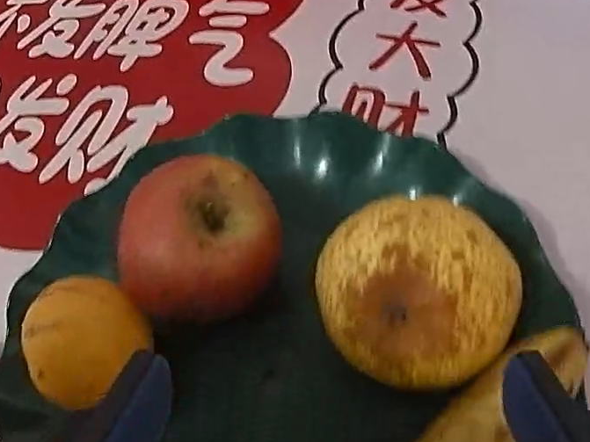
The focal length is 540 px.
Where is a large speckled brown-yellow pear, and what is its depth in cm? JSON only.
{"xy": [414, 281], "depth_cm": 16.2}
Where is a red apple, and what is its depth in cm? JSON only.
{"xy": [200, 225], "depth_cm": 18.2}
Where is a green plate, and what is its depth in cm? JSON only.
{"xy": [268, 404], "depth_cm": 19.7}
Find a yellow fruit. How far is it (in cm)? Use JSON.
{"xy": [82, 329], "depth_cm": 17.0}
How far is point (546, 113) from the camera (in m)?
0.266
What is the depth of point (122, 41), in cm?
32.9
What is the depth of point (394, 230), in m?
0.167
